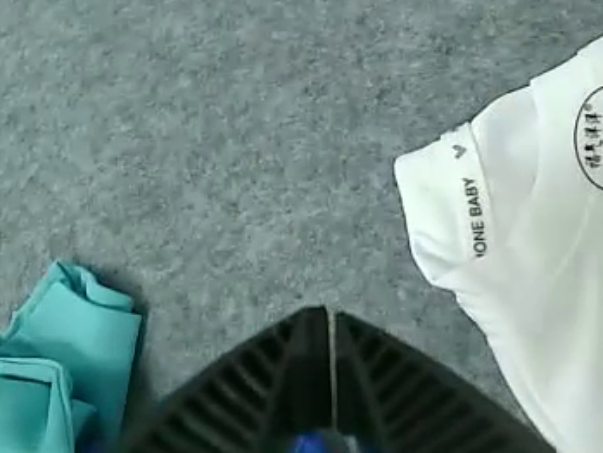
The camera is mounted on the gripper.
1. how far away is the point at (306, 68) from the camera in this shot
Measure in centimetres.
31.0
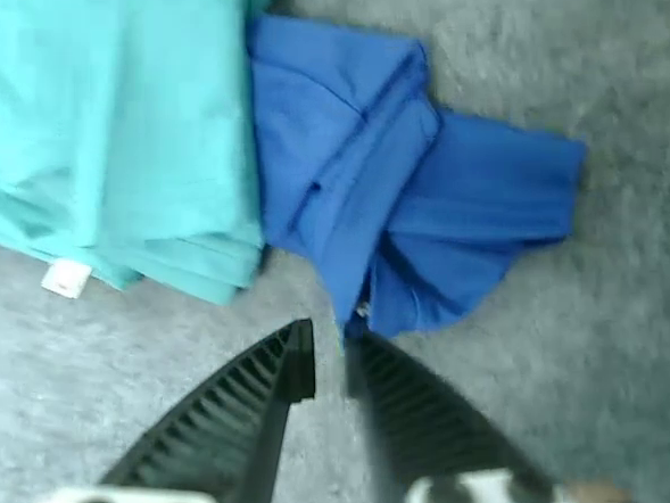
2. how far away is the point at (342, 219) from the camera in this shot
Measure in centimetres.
19.9
